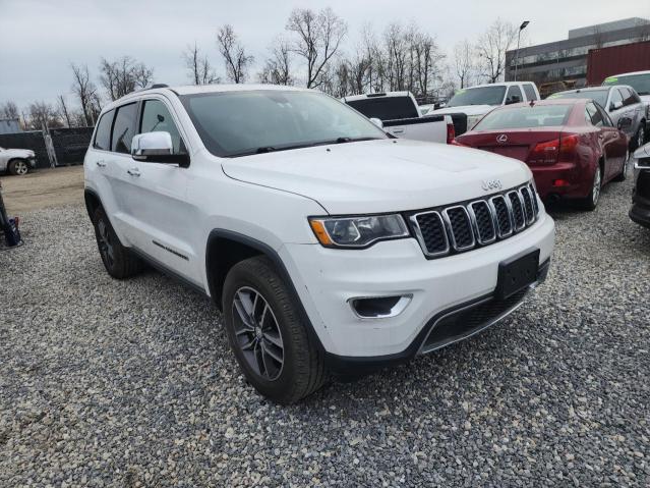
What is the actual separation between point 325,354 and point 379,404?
61 cm

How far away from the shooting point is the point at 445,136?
6.49m

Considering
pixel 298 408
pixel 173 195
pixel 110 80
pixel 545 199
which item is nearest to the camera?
pixel 298 408

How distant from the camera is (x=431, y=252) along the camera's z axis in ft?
6.71

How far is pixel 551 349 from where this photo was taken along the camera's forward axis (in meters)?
2.88

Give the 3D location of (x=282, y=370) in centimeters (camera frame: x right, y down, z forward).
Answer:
(-21, 63, 232)

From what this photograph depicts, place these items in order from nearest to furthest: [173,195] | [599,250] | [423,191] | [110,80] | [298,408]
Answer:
[423,191] < [298,408] < [173,195] < [599,250] < [110,80]

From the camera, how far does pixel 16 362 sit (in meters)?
3.32

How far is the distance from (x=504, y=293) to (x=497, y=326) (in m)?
1.08

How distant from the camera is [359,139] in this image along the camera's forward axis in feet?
10.6

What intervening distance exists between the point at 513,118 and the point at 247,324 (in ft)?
16.8

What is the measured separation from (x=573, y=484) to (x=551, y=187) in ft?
13.5

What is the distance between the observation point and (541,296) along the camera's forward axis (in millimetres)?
3648

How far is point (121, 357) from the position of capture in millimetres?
3250

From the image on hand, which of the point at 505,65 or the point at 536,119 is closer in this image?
the point at 536,119

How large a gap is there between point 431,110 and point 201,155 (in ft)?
42.5

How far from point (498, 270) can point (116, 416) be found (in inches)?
86.2

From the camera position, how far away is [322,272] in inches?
77.3

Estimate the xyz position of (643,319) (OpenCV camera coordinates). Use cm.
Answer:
(218, 51, 316)

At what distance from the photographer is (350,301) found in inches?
76.6

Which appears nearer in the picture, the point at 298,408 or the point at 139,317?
the point at 298,408

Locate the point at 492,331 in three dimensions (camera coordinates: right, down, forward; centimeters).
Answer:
(114, 59, 313)

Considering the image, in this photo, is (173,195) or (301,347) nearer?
(301,347)
